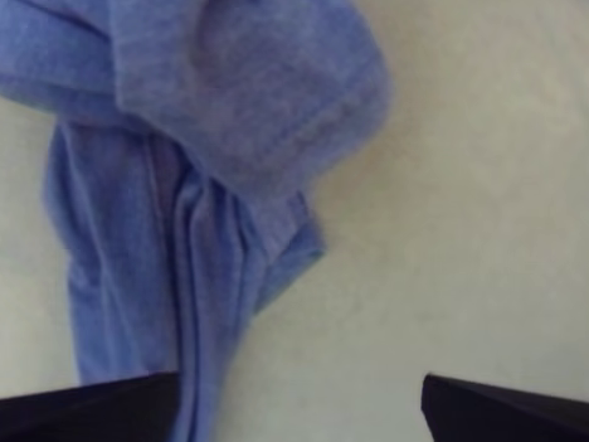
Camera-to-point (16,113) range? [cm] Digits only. 14.3
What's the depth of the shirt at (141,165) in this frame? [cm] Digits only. 14.1
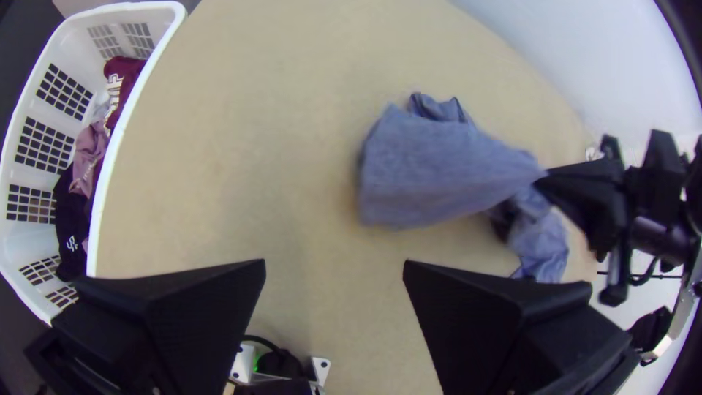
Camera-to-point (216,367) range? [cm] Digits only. 6.5
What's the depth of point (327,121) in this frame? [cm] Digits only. 28.1
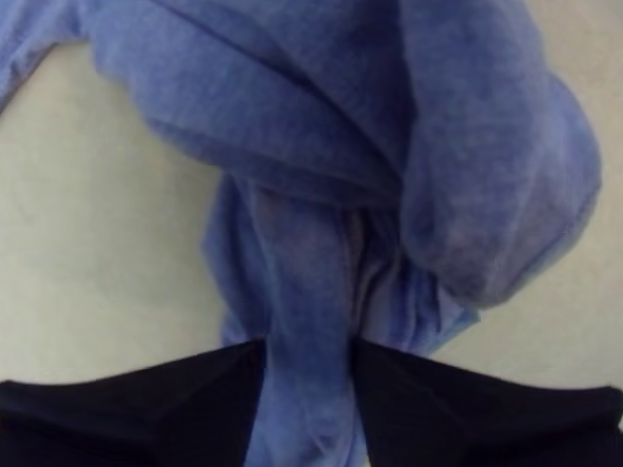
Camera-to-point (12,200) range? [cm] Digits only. 11.7
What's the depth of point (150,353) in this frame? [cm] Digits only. 13.1
